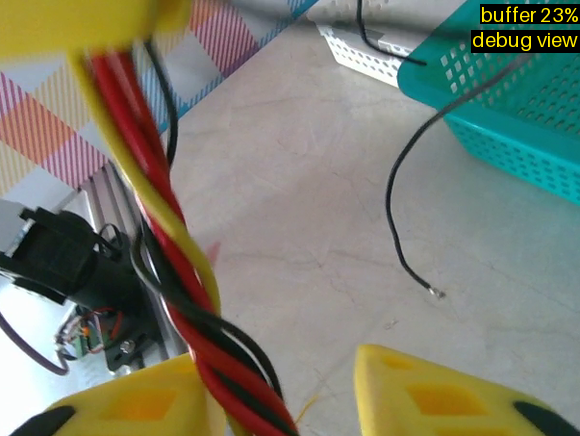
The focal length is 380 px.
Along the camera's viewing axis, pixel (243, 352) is 68 mm out.
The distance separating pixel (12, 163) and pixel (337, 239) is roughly 570 mm.
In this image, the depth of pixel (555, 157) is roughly 212 mm.
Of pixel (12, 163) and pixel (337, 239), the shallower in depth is pixel (337, 239).
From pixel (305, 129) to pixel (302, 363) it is 289 mm.
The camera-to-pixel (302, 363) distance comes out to 323 mm.
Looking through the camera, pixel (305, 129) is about 487 mm away.
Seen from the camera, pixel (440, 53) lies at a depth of 310 mm.
